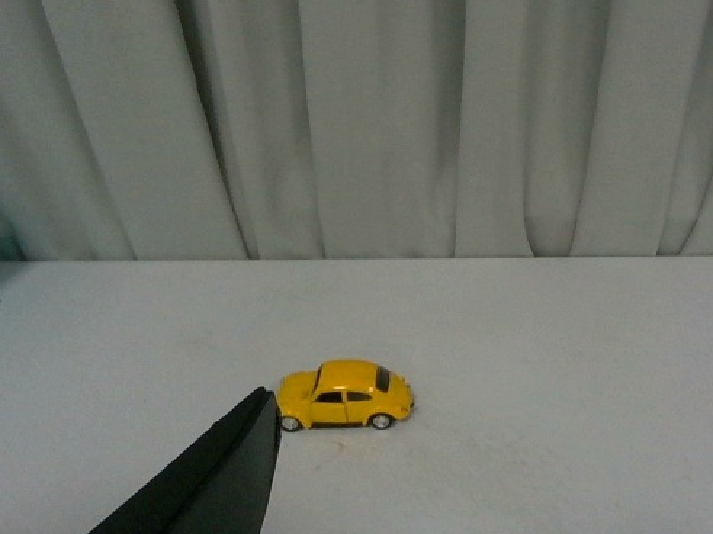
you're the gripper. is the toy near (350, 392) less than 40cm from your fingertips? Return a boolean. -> true
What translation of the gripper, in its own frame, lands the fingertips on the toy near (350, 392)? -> 7.3cm to the left; 21.8cm down; 23.6cm forward
